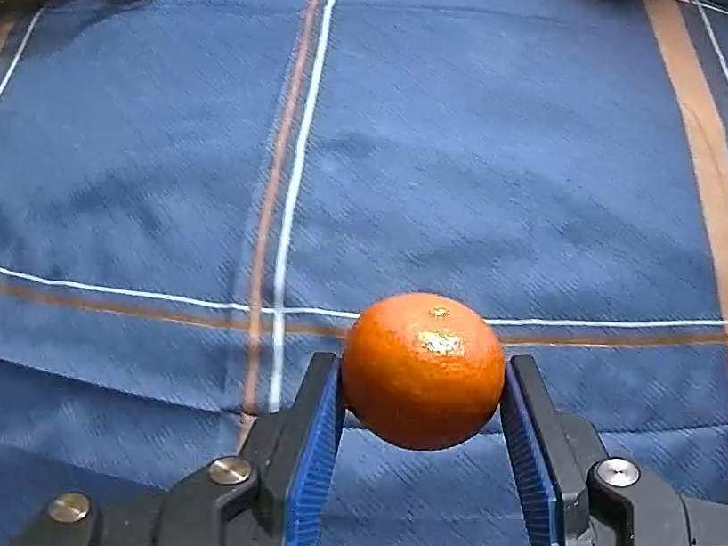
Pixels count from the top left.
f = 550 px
[INFO] sensor-to-orange at (424, 366) distance: 10 centimetres.
[INFO] the orange at (424, 366) est. width: 3 centimetres.
